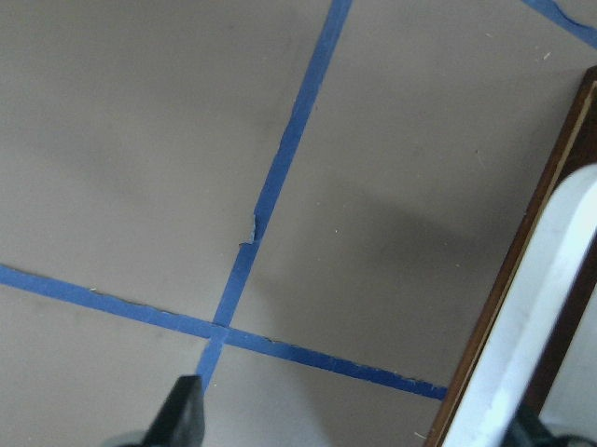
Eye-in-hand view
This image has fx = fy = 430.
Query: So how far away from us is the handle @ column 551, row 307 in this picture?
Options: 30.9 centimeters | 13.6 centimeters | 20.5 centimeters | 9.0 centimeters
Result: 13.6 centimeters
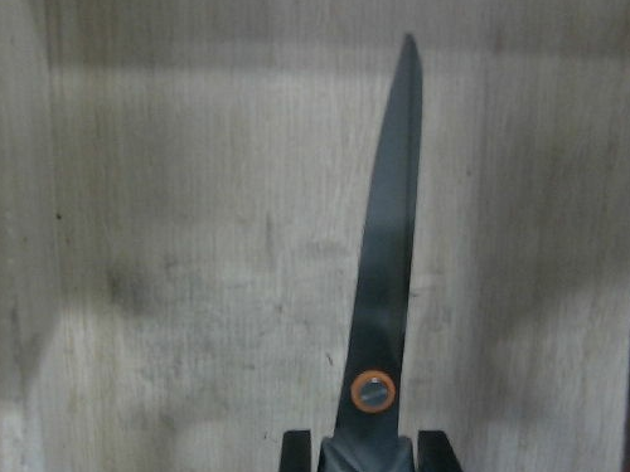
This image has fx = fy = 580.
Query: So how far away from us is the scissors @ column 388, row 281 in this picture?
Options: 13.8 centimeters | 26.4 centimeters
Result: 13.8 centimeters
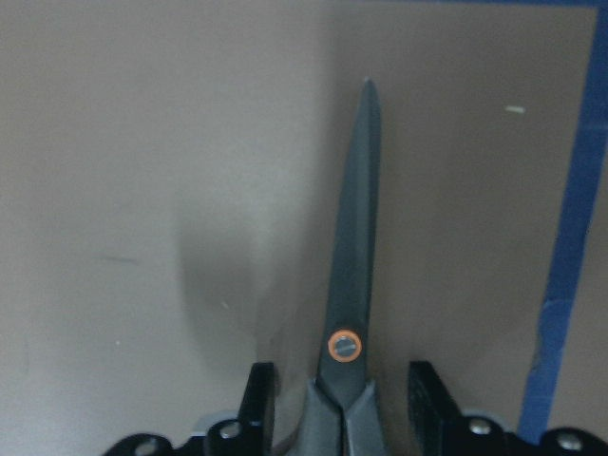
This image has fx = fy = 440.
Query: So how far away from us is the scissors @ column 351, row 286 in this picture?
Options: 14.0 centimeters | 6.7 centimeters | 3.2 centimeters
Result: 14.0 centimeters
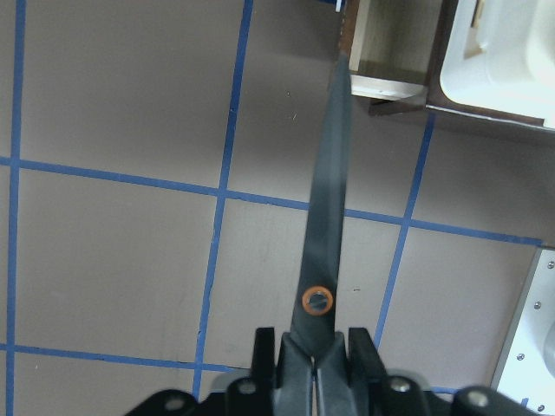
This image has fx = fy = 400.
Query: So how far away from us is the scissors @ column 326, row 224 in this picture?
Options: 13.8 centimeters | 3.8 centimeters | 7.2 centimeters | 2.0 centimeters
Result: 13.8 centimeters
